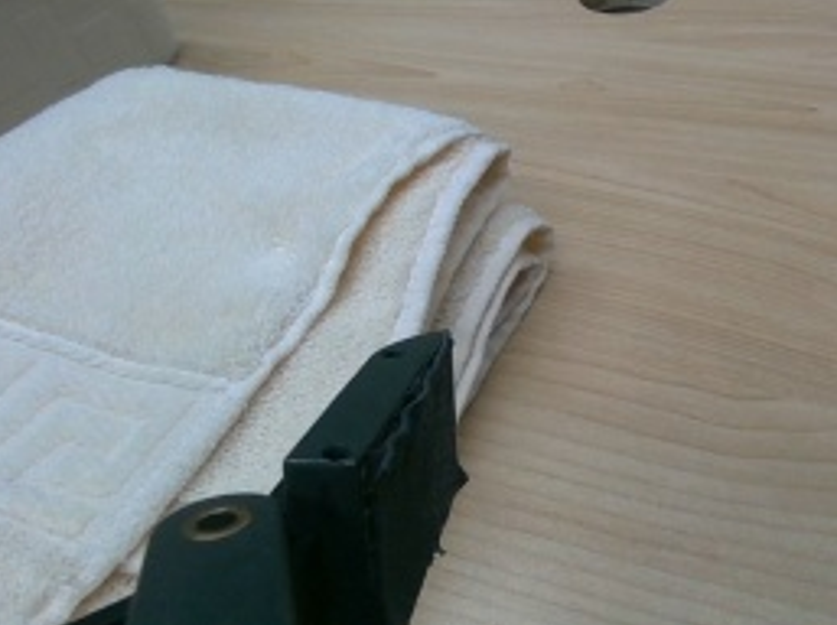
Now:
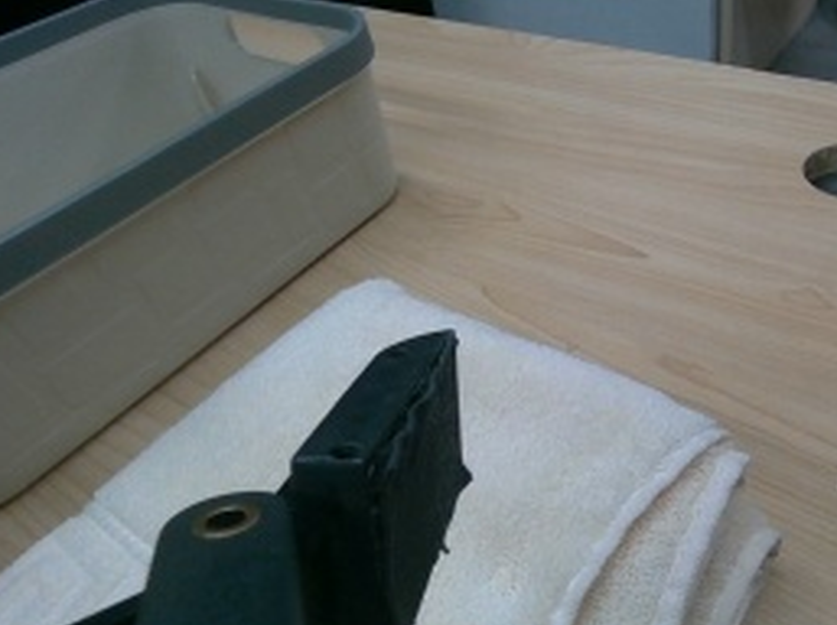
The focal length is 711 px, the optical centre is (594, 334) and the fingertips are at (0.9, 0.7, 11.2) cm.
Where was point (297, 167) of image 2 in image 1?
[50, 3]
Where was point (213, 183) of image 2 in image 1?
out of view
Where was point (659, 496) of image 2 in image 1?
[417, 171]
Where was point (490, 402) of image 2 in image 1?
[258, 130]
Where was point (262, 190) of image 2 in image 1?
[10, 21]
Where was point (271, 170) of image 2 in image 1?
[19, 0]
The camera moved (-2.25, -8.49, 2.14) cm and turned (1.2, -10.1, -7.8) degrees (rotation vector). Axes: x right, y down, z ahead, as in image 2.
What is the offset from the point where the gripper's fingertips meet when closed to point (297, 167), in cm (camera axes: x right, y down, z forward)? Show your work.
Same point in image 1: (50, 3)
Lens distortion: small
Without the rotation = (50, 3) rotated by (-1.2, 10.1, 7.8) degrees = (272, -2)
Shift in y = -2 - 167 = -169 px
Pixels from centre = -2 - 334 = -336 px
Depth = (focal length * move down - pixels from centre * move ahead) / shift = (711 * (-8.49) - (-336) * 2.14) / (-169) = (-6036.39 - (-719.04)) / (-169) = -5317.35 / (-169) = 31.5 cm
Right of the camera = (x - centre x) * depth / focal length = (297 - 594) * 31.5 / 711 = -13.2 cm
Down from the camera = (y - centre y) * depth / focal length = (167 - 334) * 31.5 / 711 = -7.4 cm
From the fingertips = (right, down, depth) - fingertips = (-13.2, -7.4, 31.5) - (0.9, 0.7, 11.2) = (-14.1, -8.1, 20.3) cm
Is that point where the fingertips would close? no
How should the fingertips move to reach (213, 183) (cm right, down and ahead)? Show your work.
Same point in image 1: out of view, so can't triangulate
Estimated depth: about 27.6 cm
Right of the camera = (x - centre x) * depth / focal length = (213 - 594) * 27.6 / 711 = -14.8 cm
Down from the camera = (y - centre y) * depth / focal length = (183 - 334) * 27.6 / 711 = -5.9 cm
From the fingertips = (right, down, depth) - fingertips = (-14.8, -5.9, 27.6) - (0.9, 0.7, 11.2) = (-15.7, -6.6, 16.4) cm
Is that point where the fingertips would close? no
